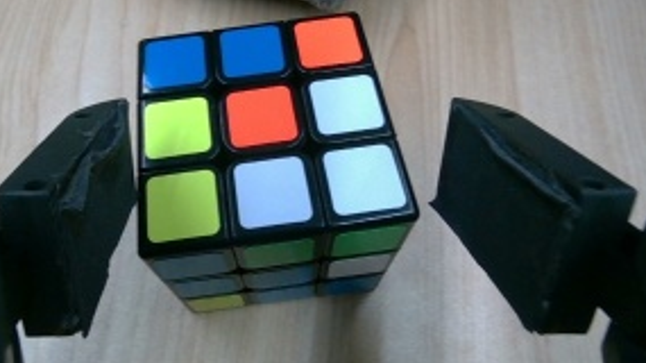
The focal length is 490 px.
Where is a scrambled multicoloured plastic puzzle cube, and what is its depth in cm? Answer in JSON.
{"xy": [268, 150], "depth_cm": 9.6}
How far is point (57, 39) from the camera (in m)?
0.20
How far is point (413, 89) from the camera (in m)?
0.18
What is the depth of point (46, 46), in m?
0.20
